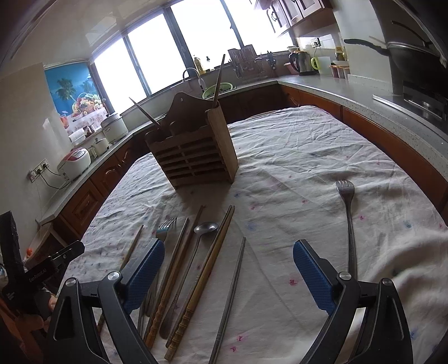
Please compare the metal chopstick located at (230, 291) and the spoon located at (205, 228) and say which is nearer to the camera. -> The metal chopstick, it seems.
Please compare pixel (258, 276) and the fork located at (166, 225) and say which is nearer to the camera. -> Pixel (258, 276), it seems.
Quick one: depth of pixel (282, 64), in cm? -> It's about 136.4 centimeters away.
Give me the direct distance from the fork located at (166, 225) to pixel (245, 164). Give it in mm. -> 200 millimeters or so.
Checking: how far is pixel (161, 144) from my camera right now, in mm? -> That's 303 millimeters.
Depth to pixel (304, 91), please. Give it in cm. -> Depth: 72.0 centimeters.
